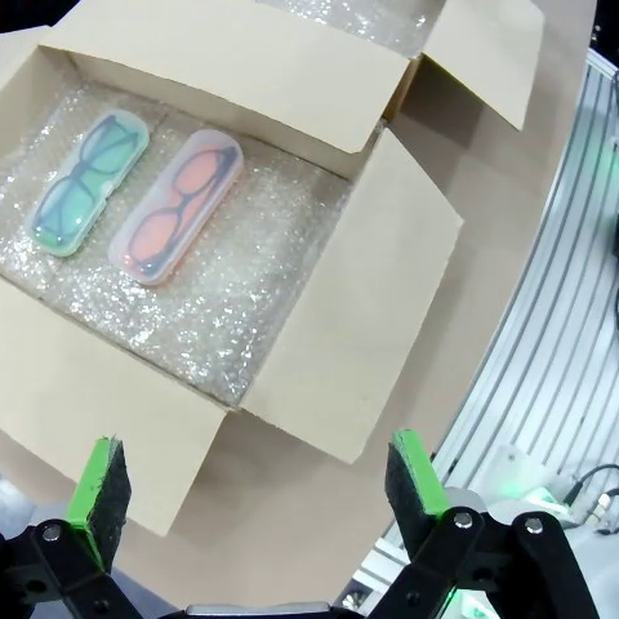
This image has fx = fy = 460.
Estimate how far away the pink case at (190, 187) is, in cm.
44.1
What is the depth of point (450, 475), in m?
0.534
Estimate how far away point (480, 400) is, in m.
0.549
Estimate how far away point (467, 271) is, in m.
0.428
